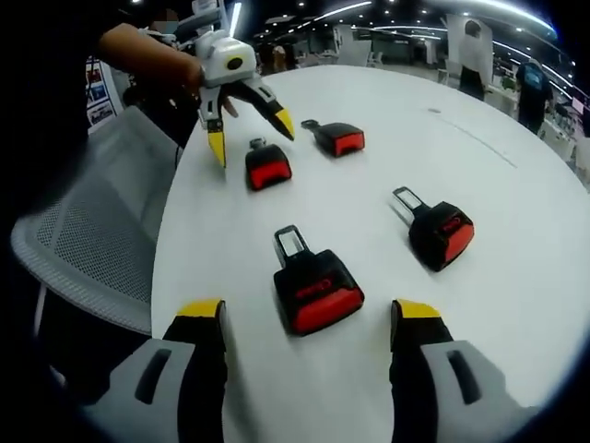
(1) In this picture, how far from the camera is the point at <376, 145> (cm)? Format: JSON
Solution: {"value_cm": 28.3}
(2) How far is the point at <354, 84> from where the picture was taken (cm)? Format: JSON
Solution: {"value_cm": 62.2}
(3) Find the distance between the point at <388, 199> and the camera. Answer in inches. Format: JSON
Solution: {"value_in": 7.9}
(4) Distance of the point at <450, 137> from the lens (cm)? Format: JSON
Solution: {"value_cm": 28.6}
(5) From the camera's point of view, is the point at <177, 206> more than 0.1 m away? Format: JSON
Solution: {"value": true}
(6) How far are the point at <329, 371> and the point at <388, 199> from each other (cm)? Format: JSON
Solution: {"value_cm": 17.6}
